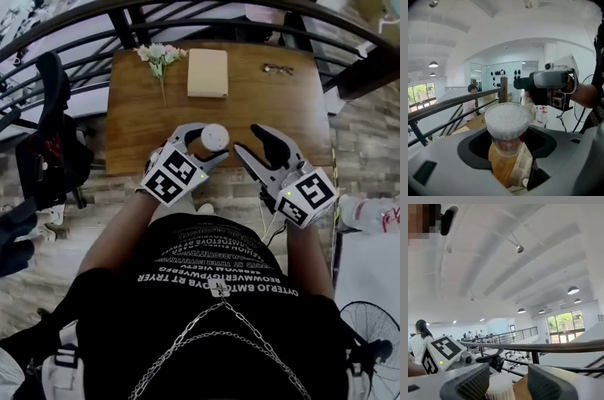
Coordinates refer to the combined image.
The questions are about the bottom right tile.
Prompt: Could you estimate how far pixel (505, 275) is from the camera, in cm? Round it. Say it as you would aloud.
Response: three hundred ninety-three centimetres

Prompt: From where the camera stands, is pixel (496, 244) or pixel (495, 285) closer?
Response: pixel (496, 244)

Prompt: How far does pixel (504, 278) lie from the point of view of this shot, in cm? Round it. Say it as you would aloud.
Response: four hundred centimetres

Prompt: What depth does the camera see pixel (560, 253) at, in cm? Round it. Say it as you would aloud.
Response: two hundred eighty-eight centimetres

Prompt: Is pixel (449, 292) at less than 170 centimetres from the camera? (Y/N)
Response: N

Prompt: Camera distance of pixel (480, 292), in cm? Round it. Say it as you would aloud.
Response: five hundred five centimetres

